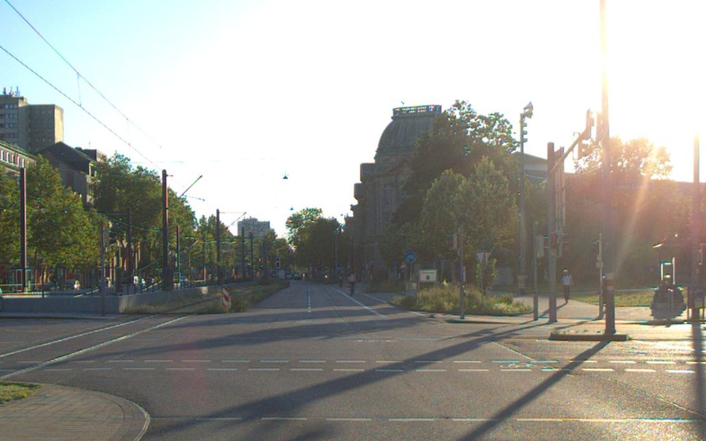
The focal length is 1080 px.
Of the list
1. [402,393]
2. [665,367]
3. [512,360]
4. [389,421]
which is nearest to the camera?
[389,421]

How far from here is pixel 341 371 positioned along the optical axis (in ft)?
57.8

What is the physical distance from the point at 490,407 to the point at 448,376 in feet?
13.3

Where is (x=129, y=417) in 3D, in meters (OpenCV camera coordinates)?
(-2.43, 2.04, 11.64)

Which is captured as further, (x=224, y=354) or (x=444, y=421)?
(x=224, y=354)

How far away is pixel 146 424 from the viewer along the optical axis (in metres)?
11.1

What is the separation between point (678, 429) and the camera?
1117cm

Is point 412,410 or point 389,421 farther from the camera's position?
point 412,410

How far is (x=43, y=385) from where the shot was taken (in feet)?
51.1

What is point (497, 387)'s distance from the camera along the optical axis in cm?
1514

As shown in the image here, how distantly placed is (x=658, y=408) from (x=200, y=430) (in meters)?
5.61

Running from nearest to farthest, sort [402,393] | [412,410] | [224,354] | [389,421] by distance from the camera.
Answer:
[389,421] < [412,410] < [402,393] < [224,354]

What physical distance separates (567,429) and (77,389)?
697 centimetres

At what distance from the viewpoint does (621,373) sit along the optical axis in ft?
56.2

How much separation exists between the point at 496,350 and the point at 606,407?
9490 mm

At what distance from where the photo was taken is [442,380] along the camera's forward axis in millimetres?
16208

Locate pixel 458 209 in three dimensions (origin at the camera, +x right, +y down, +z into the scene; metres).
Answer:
(5.45, -0.52, 56.13)

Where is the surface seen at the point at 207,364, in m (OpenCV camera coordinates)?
(-2.59, 2.44, 19.12)

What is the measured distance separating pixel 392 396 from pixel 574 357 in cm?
745

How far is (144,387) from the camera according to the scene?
584 inches

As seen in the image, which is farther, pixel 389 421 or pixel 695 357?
pixel 695 357

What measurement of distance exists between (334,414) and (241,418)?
1.07 meters

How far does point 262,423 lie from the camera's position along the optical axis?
1143 cm
